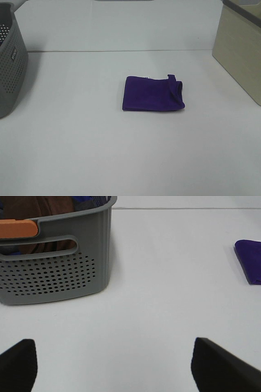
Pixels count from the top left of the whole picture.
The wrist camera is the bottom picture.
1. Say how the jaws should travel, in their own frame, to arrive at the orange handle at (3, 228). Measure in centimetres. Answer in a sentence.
You'd move 13.5 centimetres to the left, 5.0 centimetres up and 19.5 centimetres forward.
